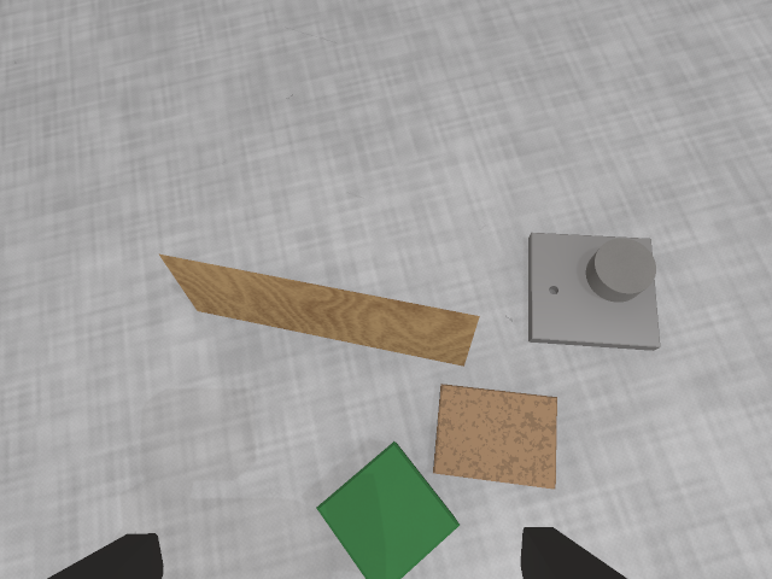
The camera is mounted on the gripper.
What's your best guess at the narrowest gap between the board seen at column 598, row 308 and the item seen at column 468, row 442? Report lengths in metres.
0.03 metres

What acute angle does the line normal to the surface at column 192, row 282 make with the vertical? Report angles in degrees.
77 degrees

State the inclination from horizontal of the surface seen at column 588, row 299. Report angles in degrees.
0 degrees

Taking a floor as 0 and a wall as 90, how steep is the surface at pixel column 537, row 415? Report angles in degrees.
0 degrees

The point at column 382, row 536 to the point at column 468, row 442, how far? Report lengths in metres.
0.06 metres

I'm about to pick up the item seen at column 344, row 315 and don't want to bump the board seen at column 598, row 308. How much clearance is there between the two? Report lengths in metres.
0.03 metres

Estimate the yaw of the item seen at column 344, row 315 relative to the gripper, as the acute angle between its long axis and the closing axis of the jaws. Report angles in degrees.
13 degrees

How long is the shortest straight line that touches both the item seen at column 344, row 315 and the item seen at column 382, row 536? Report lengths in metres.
0.05 metres

